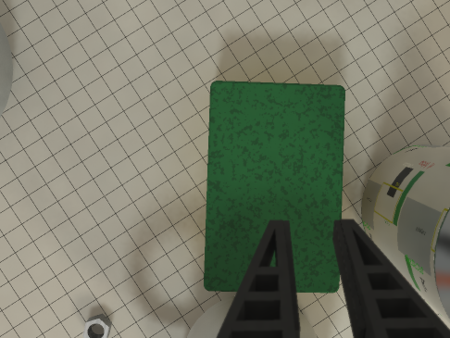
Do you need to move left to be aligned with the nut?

yes

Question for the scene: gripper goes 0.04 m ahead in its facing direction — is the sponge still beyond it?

yes

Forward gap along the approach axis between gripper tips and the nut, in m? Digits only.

0.067

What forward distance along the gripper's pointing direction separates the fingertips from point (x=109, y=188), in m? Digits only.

0.106

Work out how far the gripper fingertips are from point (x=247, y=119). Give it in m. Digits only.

0.099

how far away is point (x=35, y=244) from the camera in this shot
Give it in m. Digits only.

0.266

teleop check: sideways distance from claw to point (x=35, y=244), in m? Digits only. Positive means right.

-0.139

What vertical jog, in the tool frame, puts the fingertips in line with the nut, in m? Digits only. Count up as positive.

-0.120

